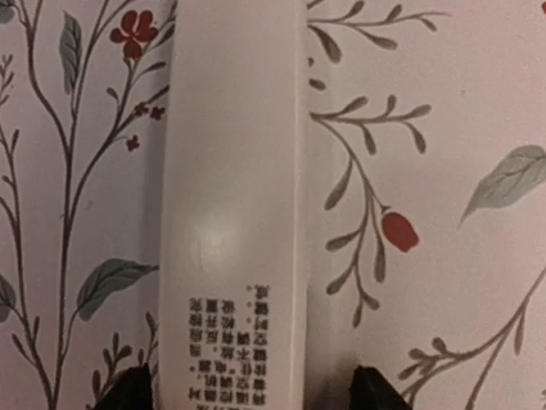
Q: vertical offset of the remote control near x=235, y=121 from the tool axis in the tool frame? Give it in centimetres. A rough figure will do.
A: up 6 centimetres
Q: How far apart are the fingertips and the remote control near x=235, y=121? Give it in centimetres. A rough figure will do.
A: 6 centimetres
